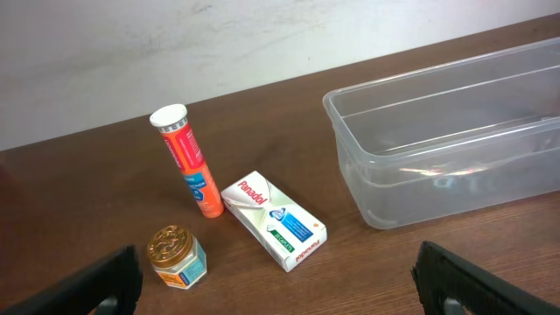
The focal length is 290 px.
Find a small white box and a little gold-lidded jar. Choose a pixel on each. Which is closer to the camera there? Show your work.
Small white box: pixel (289, 231), depth: about 26.8 cm
Little gold-lidded jar: pixel (176, 253), depth: about 24.3 cm
Depths: 24.3 < 26.8
Answer: little gold-lidded jar
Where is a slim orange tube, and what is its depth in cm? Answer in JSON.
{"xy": [168, 118], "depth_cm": 25.6}
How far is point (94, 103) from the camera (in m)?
0.595
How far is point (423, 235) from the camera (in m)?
0.266
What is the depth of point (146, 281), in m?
0.281
